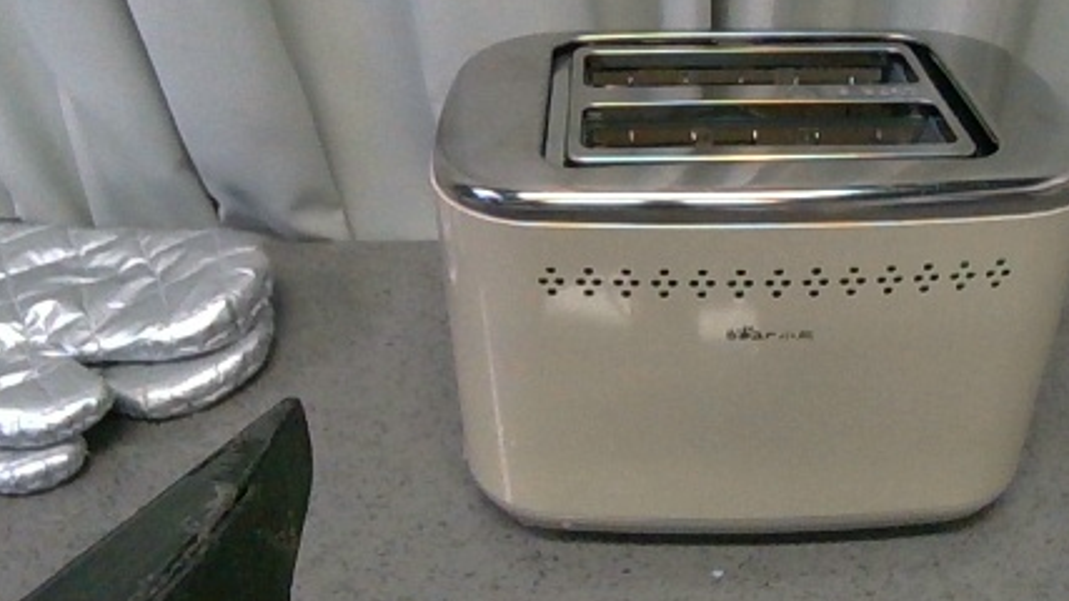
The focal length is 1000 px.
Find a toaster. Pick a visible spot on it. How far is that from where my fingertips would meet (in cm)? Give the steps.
Where the fingertips would meet: pixel (698, 426), depth ≈ 10.0 cm
Toaster: pixel (759, 264), depth ≈ 34.6 cm
Forward = object depth − fingertip depth = 34.6 − 10.0 = 24.6 cm
Right of the fingertips ≈ 4.1 cm
Down from the fingertips ≈ -0.1 cm
Total distance = √(forward² + right² + down²) = √(24.6² + 4.1² + (-0.1)²) = 24.9 cm
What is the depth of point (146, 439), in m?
0.491
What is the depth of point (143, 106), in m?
0.578
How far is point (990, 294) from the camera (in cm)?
36.2
